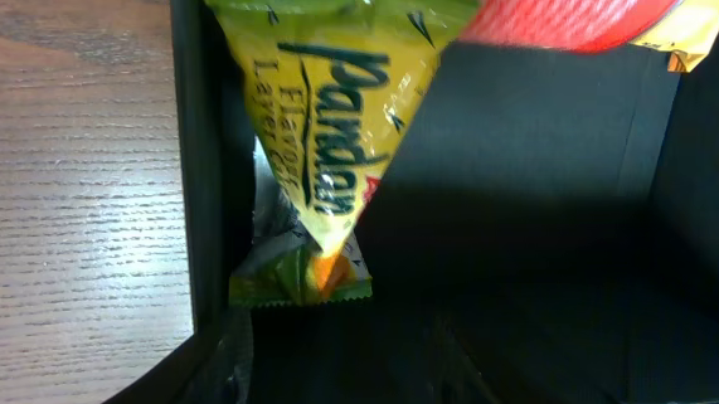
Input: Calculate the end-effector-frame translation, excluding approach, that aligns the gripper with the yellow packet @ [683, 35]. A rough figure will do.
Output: 5 in right, then 2 in up
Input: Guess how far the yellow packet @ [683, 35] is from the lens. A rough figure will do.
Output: approximately 6 in
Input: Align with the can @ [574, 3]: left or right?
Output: right
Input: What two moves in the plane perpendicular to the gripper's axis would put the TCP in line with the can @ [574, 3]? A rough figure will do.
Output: 2 in right, then 3 in up
